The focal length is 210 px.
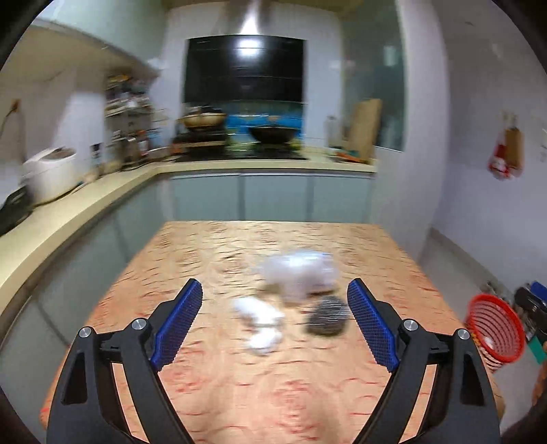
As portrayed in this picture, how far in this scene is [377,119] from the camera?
969mm

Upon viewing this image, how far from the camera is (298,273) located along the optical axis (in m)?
0.301

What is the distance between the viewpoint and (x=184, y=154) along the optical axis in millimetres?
1247

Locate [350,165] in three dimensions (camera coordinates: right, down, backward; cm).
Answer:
(42.7, -34.1, -107.1)

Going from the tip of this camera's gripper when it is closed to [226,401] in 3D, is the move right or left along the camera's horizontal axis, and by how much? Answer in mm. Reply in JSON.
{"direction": "left", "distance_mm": 51}

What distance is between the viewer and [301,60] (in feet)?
3.709

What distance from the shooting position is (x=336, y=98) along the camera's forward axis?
1371mm

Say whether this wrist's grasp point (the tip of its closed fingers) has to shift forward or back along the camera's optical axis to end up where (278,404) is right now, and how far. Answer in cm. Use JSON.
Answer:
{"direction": "forward", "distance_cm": 4.1}

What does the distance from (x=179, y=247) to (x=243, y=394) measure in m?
0.364

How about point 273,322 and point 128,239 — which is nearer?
point 273,322

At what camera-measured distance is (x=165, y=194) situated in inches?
39.24

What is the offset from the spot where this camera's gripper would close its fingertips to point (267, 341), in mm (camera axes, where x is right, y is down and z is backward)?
(-7, 109, -108)

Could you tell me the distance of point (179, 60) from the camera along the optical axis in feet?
3.508

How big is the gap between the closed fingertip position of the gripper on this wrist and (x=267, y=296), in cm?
22.3

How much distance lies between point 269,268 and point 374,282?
211 millimetres

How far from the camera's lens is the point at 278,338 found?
25.9cm

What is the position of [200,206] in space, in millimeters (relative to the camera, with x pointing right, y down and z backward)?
(-376, -109, -1050)

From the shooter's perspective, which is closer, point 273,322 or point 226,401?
point 226,401

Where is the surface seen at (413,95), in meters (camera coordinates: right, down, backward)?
(0.644, -0.608, -0.666)

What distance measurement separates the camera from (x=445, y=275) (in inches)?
52.32

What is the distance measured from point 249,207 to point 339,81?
4.073 ft

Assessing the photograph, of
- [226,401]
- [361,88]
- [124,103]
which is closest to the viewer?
[226,401]

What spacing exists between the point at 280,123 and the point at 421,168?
1.022 meters

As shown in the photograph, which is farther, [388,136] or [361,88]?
[361,88]

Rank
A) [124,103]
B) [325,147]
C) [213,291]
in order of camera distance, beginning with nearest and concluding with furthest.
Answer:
[213,291] < [124,103] < [325,147]

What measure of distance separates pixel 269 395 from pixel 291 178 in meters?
0.983

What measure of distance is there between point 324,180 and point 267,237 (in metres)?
0.688
